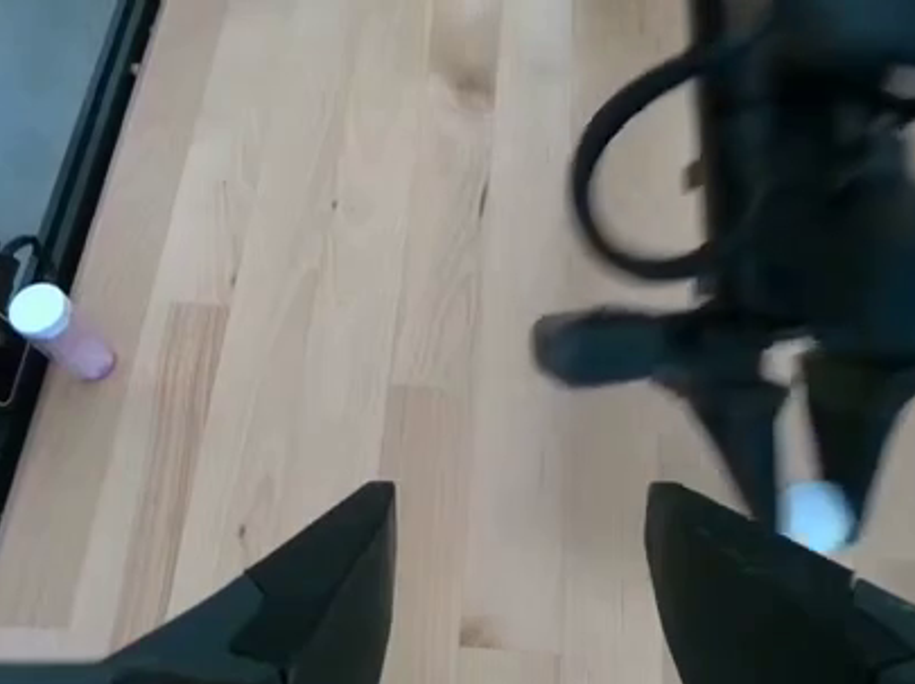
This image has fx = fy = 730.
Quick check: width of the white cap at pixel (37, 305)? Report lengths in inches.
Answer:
1.1 inches
